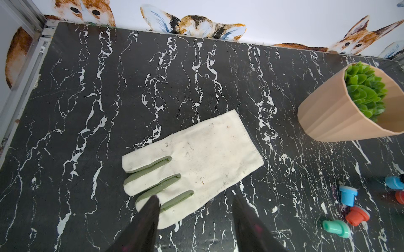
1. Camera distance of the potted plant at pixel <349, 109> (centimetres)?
23.8 centimeters.
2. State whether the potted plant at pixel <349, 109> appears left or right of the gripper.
Right.
